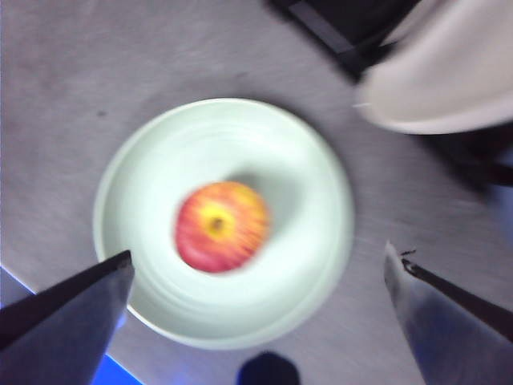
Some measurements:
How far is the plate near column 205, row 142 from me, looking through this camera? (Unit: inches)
11.9in

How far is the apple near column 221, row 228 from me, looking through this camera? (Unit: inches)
9.6in

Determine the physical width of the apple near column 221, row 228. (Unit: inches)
2.6in

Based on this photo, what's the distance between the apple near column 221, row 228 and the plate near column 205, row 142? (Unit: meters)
0.090m

